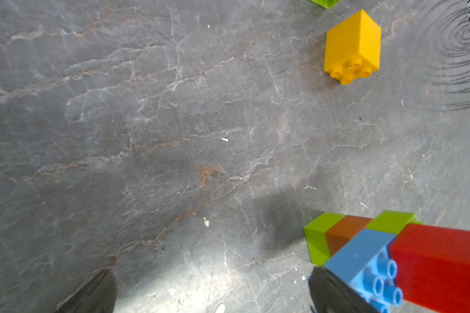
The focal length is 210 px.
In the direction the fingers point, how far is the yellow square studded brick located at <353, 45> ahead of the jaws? 0.138 meters
